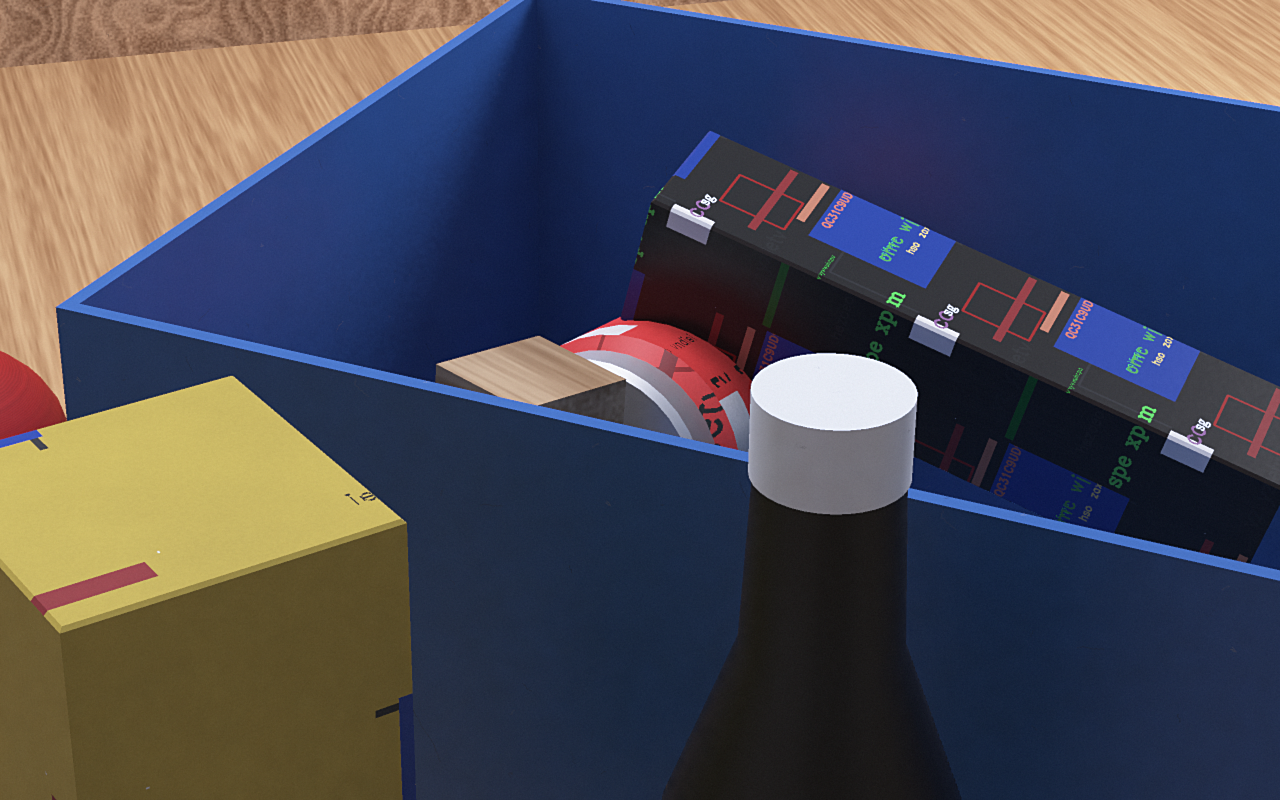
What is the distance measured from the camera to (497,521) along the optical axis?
62.9 centimetres

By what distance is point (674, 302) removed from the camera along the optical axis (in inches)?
29.15

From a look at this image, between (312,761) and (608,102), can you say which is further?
(608,102)

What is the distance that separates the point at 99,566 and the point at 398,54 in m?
0.83

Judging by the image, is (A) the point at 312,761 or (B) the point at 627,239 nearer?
(A) the point at 312,761

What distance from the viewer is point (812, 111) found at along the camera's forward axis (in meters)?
0.84

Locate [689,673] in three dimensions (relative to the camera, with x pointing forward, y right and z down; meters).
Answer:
(0.625, 0.011, 0.063)

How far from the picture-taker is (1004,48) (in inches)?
51.49

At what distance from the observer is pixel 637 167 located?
876 millimetres

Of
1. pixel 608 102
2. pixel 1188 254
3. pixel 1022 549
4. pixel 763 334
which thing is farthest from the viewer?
pixel 608 102

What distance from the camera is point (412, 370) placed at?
83.6 cm

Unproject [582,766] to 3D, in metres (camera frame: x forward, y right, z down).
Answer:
(0.650, -0.014, 0.087)

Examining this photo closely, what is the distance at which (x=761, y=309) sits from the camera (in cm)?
72.9

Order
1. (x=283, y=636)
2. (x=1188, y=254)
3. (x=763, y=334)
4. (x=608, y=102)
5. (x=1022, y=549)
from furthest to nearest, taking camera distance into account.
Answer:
(x=608, y=102) → (x=1188, y=254) → (x=763, y=334) → (x=1022, y=549) → (x=283, y=636)

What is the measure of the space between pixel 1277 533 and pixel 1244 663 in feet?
0.93

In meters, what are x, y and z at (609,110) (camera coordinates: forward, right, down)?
(0.871, -0.010, -0.093)

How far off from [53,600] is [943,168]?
1.372 feet

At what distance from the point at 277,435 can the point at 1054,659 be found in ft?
0.57

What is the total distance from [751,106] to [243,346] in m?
0.26

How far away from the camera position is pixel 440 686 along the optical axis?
2.160 ft

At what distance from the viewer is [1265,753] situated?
0.57 metres

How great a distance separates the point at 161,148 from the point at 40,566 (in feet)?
2.37
